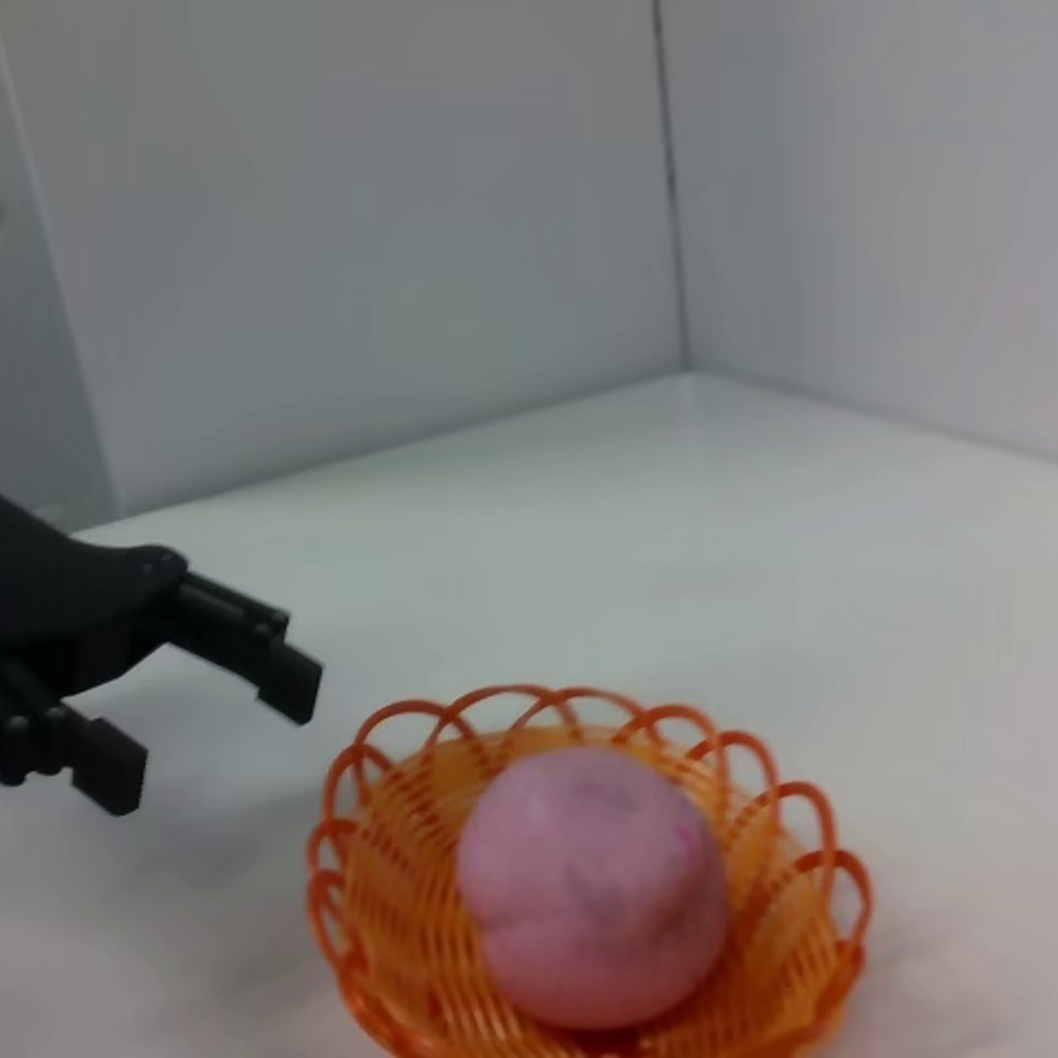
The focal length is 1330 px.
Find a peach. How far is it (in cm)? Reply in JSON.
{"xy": [589, 887], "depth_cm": 29.8}
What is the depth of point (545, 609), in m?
0.567
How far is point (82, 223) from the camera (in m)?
0.754
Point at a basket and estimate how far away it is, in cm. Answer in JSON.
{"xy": [395, 882], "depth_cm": 35.7}
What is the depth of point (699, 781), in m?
0.369
